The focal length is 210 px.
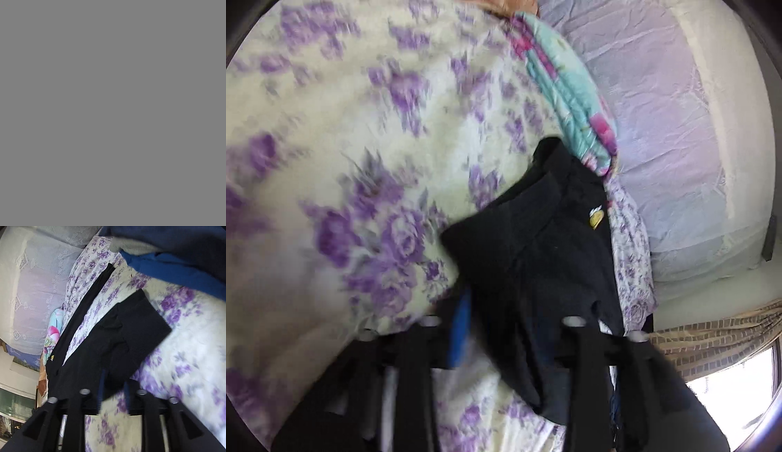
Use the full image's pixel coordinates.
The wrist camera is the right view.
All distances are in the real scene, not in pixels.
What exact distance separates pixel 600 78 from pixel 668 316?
131.6cm

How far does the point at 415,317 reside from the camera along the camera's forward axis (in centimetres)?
8.4

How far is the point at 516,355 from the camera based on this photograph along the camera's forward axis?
0.105m

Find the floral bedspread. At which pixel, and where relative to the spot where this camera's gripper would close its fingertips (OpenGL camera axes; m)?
(330, 146), offset (-0.064, 0.066, 0.073)

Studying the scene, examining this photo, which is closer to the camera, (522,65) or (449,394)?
(449,394)

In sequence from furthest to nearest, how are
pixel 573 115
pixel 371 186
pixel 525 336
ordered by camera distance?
pixel 573 115, pixel 525 336, pixel 371 186

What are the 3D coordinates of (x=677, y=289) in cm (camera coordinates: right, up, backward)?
(107.1, -36.4, -93.7)

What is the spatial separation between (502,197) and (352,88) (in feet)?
0.415

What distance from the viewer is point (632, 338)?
67mm

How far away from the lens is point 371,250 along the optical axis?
2.77 inches

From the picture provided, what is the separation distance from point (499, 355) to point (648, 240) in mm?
1017

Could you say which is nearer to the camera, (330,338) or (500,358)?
(330,338)

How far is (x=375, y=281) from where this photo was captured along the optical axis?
7.0 centimetres

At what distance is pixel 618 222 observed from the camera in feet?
2.454

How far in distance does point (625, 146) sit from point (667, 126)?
0.207 m

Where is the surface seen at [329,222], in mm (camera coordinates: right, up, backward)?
(-59, 3, -57)

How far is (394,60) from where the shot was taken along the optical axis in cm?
8.9

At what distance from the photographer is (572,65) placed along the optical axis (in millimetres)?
353
